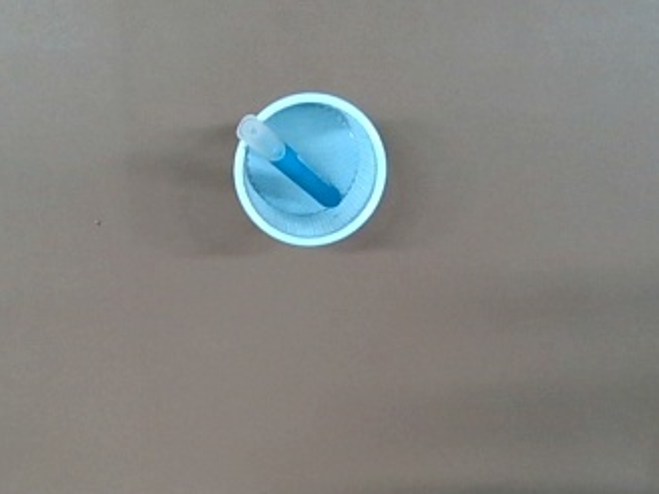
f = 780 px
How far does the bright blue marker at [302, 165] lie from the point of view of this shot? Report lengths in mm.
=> Maybe 519mm.
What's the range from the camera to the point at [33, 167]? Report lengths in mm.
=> About 548mm.
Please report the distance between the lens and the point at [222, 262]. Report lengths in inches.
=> Depth: 22in.
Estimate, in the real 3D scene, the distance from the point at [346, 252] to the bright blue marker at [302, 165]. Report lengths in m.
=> About 0.09m.
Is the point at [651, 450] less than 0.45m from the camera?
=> No.
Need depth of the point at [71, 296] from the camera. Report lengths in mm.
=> Looks like 565mm.
